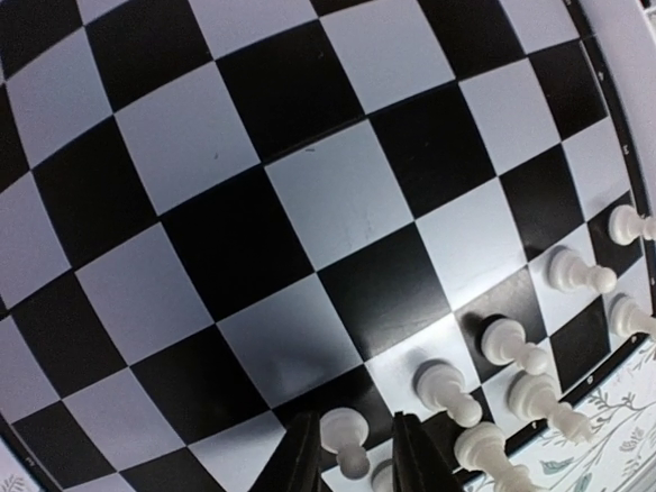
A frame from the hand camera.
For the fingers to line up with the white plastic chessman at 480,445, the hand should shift 0.042 metres right.
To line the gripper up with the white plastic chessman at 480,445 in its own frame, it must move 0.027 metres down.
